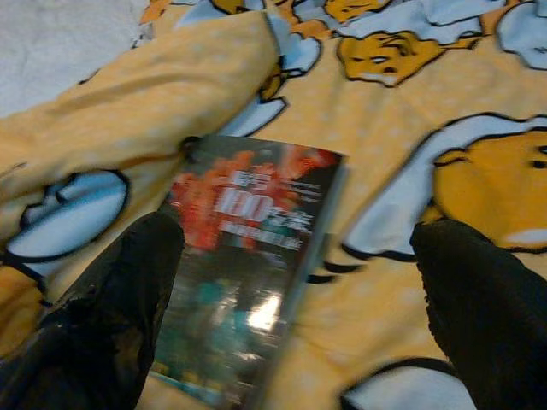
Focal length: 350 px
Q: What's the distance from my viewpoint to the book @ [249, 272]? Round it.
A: About 0.24m.
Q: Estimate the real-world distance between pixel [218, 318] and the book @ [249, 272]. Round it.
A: About 0.04m.
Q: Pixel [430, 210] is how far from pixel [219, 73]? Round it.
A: About 0.23m.
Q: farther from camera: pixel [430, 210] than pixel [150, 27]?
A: No.
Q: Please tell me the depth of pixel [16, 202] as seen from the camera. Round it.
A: About 0.26m.
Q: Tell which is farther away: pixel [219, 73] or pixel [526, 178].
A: Pixel [219, 73].
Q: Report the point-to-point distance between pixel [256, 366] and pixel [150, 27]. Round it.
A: About 0.47m.
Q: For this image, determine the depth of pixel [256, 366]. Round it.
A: About 0.21m.
